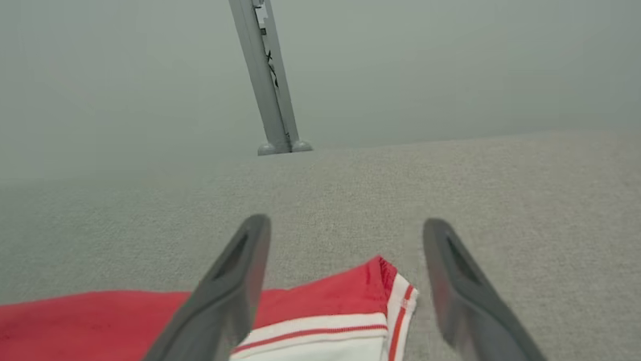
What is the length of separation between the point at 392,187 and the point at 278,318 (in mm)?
173

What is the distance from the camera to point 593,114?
25.44 inches

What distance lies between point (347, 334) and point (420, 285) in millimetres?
62

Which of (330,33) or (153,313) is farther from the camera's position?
(330,33)

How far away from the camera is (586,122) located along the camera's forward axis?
0.66 meters

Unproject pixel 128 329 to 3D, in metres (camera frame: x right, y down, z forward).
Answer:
(-0.118, 0.091, 0.243)

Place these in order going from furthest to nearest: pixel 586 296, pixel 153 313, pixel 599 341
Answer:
pixel 153 313
pixel 586 296
pixel 599 341

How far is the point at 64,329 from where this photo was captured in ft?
0.82

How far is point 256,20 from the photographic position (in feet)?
2.24

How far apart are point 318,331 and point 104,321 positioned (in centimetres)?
13.9

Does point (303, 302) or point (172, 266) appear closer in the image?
point (303, 302)

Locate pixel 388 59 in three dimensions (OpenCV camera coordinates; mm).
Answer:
(115, -203, 666)

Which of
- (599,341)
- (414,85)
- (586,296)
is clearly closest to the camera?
(599,341)

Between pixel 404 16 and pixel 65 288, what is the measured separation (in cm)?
57.1

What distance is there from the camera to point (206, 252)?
31.0 centimetres

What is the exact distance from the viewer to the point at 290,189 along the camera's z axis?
0.38 m

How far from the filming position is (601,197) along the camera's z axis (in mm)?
293

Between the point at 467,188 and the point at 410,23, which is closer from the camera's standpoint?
the point at 467,188

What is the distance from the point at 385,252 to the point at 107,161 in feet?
2.59

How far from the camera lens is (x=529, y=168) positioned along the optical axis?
349 mm

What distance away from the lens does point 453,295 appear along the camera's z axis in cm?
7.9

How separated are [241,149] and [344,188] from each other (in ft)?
1.57

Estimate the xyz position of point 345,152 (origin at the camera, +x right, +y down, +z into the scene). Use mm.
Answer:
(28, -31, 445)
